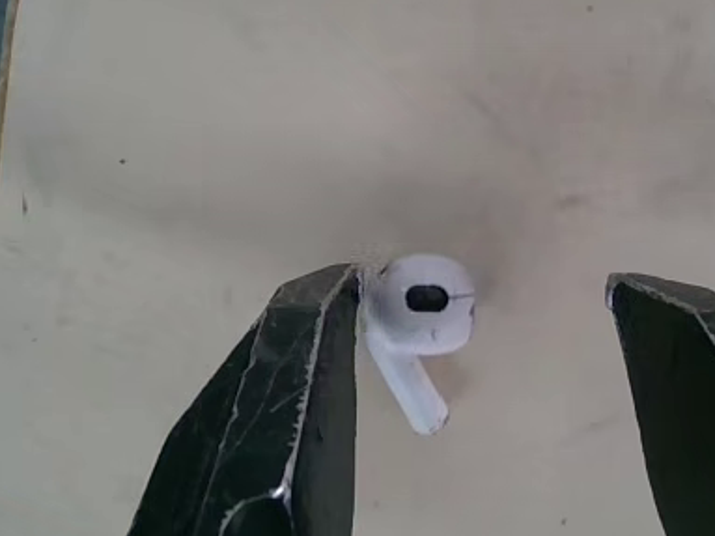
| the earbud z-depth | 4.4 inches |
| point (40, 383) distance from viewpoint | 4.9 inches |
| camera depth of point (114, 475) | 5.2 inches |
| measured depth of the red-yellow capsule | not in view |
